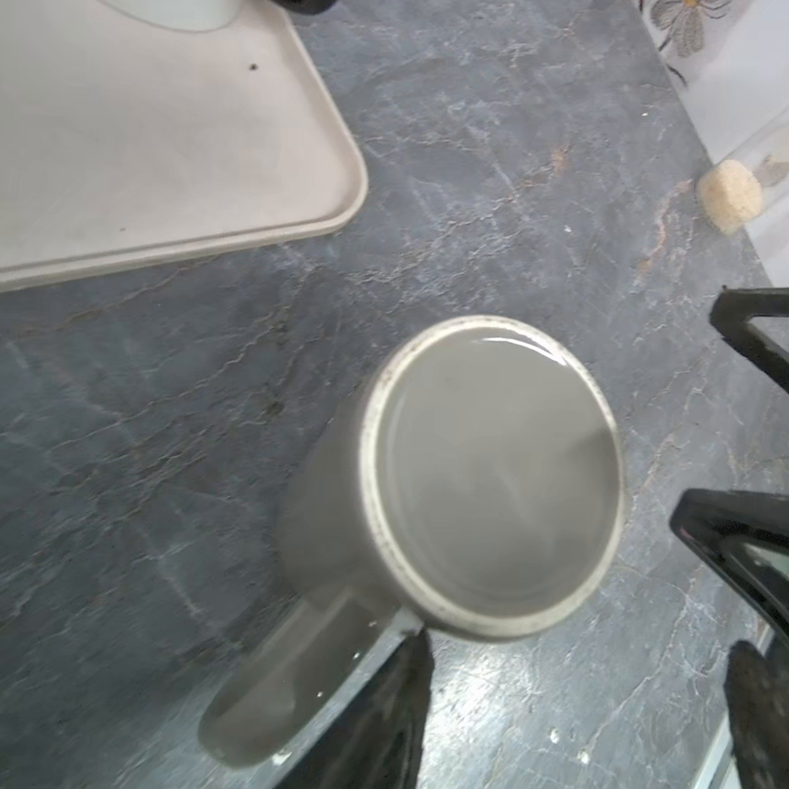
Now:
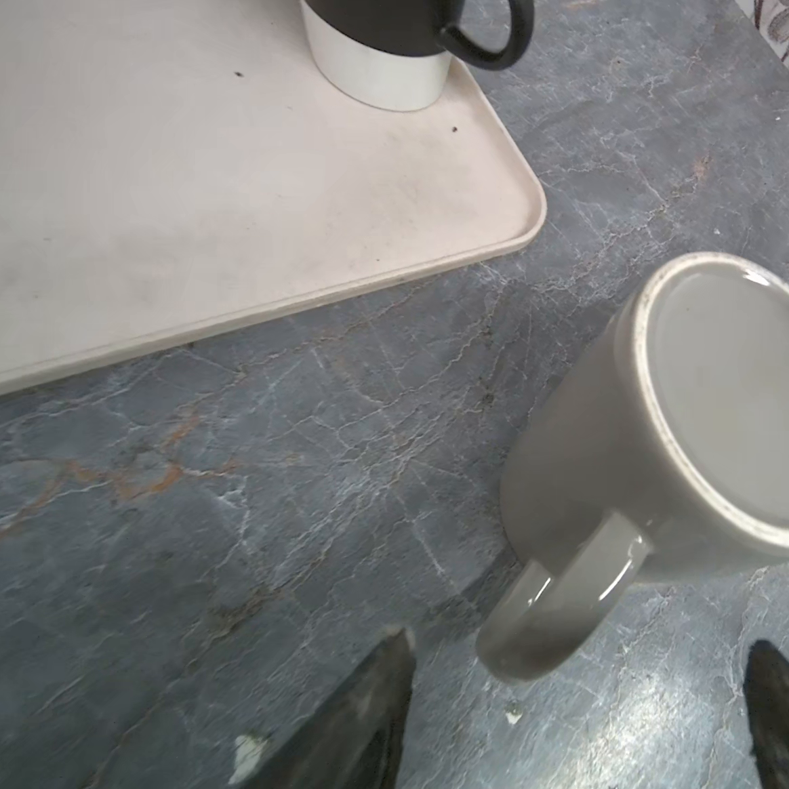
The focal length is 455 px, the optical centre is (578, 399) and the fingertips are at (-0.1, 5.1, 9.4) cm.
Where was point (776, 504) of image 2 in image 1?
[508, 588]
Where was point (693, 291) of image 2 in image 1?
[453, 361]
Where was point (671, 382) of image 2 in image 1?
[403, 472]
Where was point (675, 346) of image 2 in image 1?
[418, 427]
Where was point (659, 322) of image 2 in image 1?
[400, 404]
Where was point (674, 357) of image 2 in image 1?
[415, 441]
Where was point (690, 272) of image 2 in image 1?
[451, 341]
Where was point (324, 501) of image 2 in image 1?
[21, 542]
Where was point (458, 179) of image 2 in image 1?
[252, 134]
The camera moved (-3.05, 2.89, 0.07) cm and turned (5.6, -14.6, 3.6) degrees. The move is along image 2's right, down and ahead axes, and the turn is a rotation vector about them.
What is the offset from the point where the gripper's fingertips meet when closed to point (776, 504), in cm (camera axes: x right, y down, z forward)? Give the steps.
Match in image 1: (508, 588)
Lens distortion: small
With the camera's turn undone = (508, 588) rotated by (-5.6, 14.6, -3.6) degrees = (638, 642)
Parallax in x = 638 - 776 = -138 px
Pixels from centre = 638 - 578 = 60 px
Depth = (focal length × move right - pixels from centre × move ahead) / parallax = (455 × (-3.05) - 60 × 0.07) / (-138) = (-1387.75 - 4.2) / (-138) = -1391.95 / (-138) = 10.1 cm
Right of the camera = (x - centre x) × depth / focal length = (776 - 578) × 10.1 / 455 = 4.4 cm
Down from the camera = (y - centre y) × depth / focal length = (504 - 399) × 10.1 / 455 = 2.3 cm
Offset = (right, down, depth) - fingertips = (4.4, 2.3, 10.1) - (-0.1, 5.1, 9.4) = (4.5, -2.8, 0.7) cm
Between the fingers? no
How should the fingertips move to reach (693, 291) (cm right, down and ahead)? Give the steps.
Match in image 1: (453, 361)
Lens distortion: small
With the camera's turn undone = (453, 361) rotated by (-5.6, 14.6, -3.6) degrees = (571, 410)
Parallax in x = 571 - 693 = -122 px
Pixels from centre = 571 - 578 = -7 px
Depth = (focal length × move right - pixels from centre × move ahead) / parallax = (455 × (-3.05) - (-7) × 0.07) / (-122) = (-1387.75 - (-0.49)) / (-122) = -1387.26 / (-122) = 11.4 cm
Right of the camera ≈ 2.9 cm
Down from the camera ≈ -2.5 cm
Offset = (right, down, depth) - fingertips = (2.9, -2.5, 11.4) - (-0.1, 5.1, 9.4) = (3.0, -7.6, 2.0) cm
Between the fingers? no
